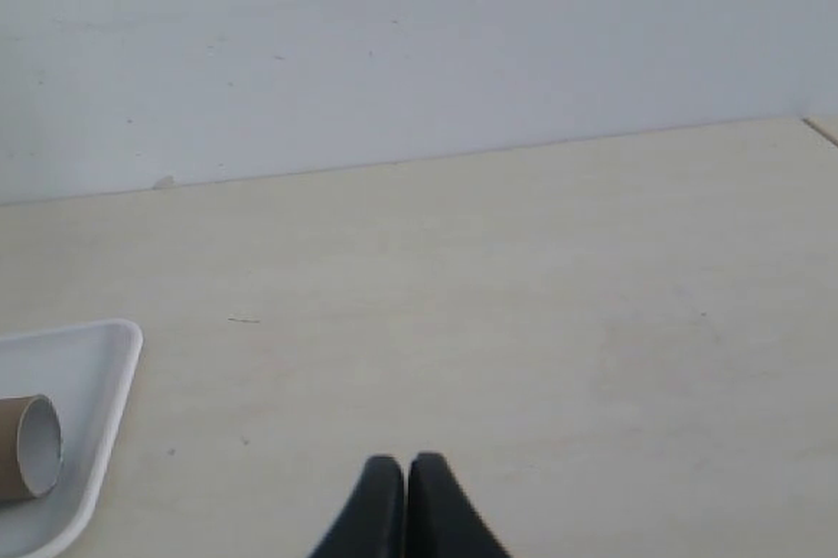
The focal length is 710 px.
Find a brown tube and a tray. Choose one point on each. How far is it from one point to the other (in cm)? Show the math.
Brown tube: at (6, 443), depth ≈ 32.8 cm
Tray: at (84, 364), depth ≈ 45.0 cm
Difference in the image plane ≈ 3.5 cm
Depth difference = 45.0 - 32.8 = 12.2 cm
Distance = √(difference in the image plane² + depth difference²) = √(3.5² + 12.2²) = 12.7 cm
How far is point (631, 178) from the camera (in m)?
0.586
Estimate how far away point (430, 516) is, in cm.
9.3
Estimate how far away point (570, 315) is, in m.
0.442
